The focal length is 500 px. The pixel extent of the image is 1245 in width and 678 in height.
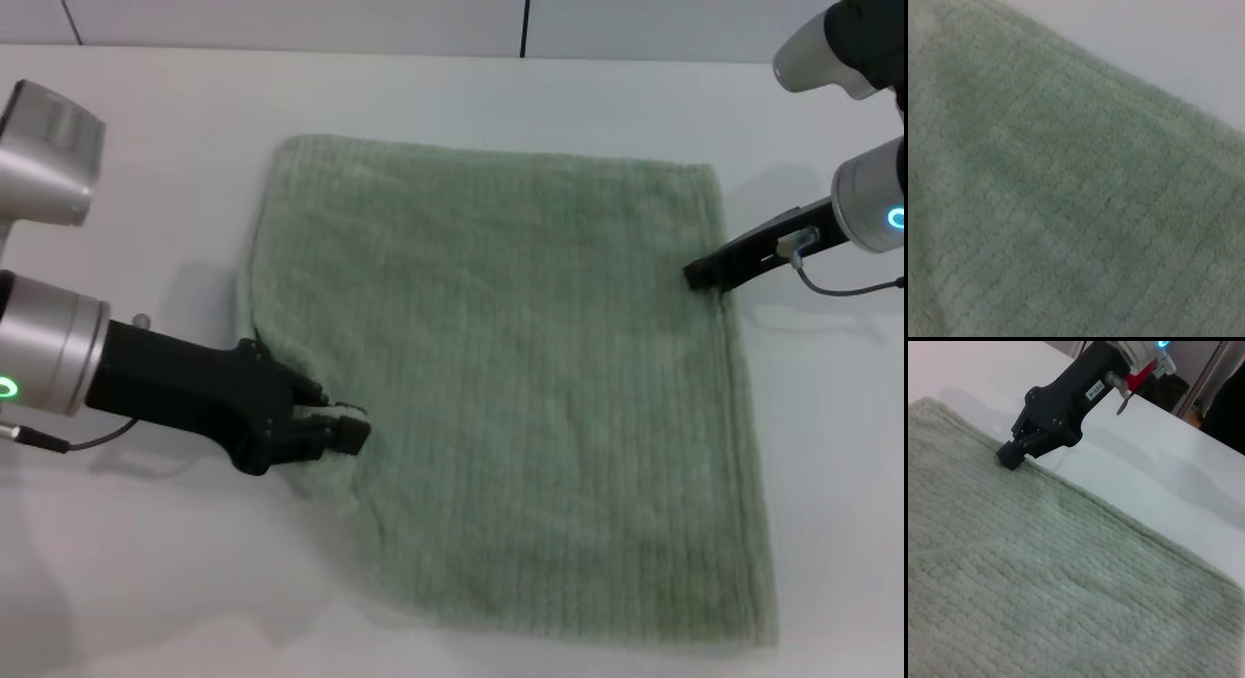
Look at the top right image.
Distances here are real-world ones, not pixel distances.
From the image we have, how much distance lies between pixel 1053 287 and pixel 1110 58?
0.420ft

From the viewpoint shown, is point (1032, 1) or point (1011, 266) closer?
point (1011, 266)

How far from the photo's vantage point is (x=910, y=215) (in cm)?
23.3

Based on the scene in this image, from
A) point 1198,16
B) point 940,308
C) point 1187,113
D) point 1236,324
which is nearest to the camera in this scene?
point 1236,324

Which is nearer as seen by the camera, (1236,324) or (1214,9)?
(1236,324)

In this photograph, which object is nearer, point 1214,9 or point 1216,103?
point 1216,103

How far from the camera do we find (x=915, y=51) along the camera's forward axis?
288 mm

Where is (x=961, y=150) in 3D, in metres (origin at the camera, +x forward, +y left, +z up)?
(0.248, 0.056, 0.009)

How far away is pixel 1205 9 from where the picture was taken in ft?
0.901

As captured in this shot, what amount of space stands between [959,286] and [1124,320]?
0.232ft

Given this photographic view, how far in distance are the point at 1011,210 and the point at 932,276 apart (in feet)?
0.141

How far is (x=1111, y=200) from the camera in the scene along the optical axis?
220 millimetres

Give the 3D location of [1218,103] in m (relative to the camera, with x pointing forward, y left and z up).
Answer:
(0.239, -0.067, 0.031)

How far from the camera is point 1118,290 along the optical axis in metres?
0.198

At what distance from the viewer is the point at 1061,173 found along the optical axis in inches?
9.15

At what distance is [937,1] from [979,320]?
0.645 ft

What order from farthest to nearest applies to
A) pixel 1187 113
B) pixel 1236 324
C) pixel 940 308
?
1. pixel 1187 113
2. pixel 940 308
3. pixel 1236 324

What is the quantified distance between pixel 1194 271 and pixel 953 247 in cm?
10.4

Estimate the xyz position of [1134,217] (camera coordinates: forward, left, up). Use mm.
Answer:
(213, -25, -21)

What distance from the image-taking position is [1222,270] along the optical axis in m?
0.194

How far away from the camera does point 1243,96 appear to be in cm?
23.8

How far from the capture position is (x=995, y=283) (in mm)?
209

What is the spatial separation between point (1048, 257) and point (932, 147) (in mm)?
86
